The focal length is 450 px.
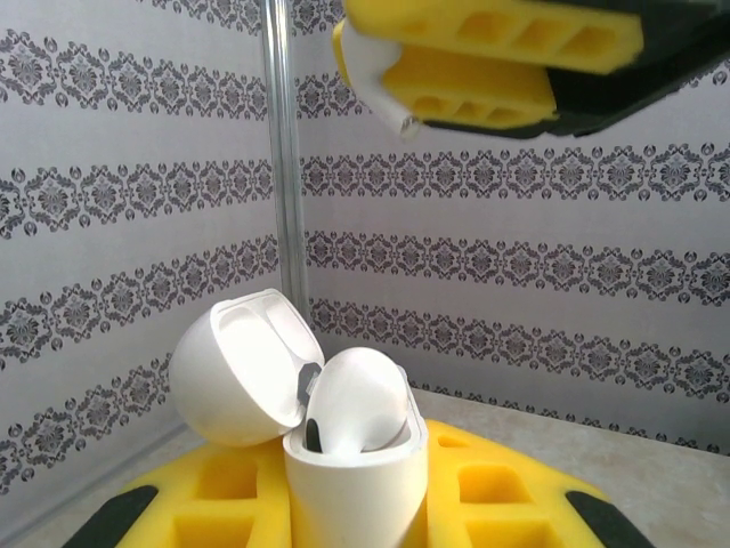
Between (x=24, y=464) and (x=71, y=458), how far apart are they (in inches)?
2.02

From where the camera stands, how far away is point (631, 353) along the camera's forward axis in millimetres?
628

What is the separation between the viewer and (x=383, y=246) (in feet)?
2.550

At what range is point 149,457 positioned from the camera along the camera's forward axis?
582 millimetres

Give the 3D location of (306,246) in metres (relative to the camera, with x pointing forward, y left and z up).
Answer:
(0.855, 0.097, 0.060)

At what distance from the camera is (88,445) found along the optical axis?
0.554 m

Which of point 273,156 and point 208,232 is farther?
point 273,156

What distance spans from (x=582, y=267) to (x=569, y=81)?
570 millimetres

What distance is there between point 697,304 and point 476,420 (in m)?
0.326

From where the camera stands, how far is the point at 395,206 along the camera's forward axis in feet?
2.451

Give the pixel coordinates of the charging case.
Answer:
[353,484]

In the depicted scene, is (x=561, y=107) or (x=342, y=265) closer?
(x=561, y=107)

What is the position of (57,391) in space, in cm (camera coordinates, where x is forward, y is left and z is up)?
(51.7, 34.9, -13.2)

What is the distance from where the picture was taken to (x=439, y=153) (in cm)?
68.9

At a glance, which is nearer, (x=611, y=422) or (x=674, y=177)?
(x=674, y=177)

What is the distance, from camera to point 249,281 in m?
0.787

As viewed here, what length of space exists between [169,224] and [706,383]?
765 mm

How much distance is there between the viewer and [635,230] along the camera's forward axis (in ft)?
1.931
